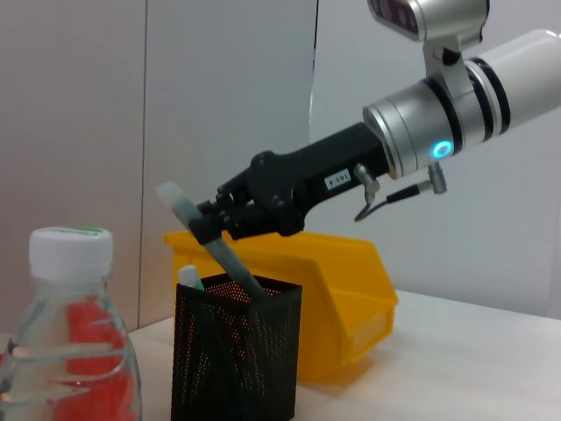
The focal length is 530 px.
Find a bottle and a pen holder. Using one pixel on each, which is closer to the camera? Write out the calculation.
Bottle: pixel (68, 368), depth ~ 20.9 cm
Pen holder: pixel (237, 344), depth ~ 37.5 cm
Depths: 20.9 < 37.5
Answer: bottle
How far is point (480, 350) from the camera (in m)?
0.615
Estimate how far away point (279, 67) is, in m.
0.816
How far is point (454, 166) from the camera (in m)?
0.822
